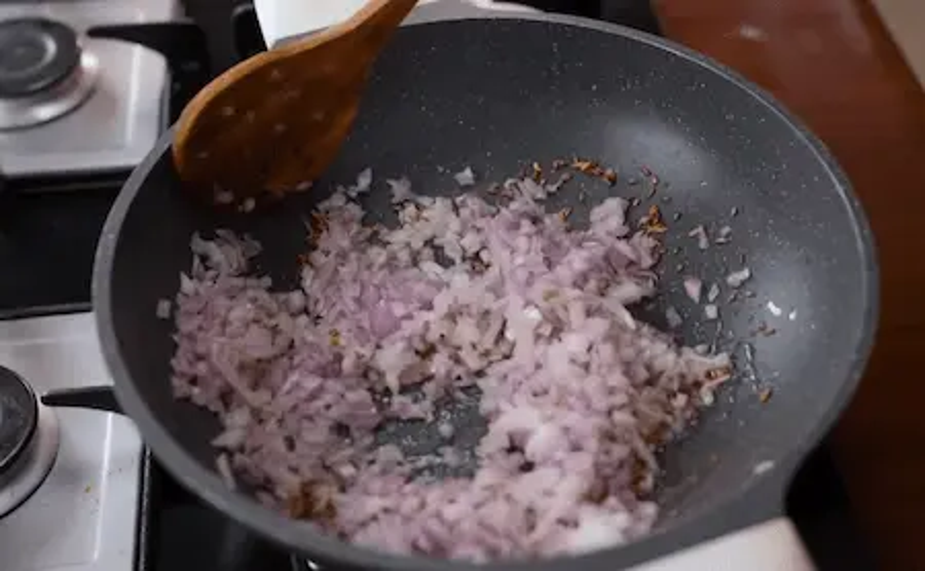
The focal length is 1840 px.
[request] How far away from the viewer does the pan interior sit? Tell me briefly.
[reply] The z-distance from the camera to the pan interior is 69.8cm.
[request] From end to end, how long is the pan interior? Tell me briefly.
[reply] The longest side of the pan interior is approximately 26.5cm.
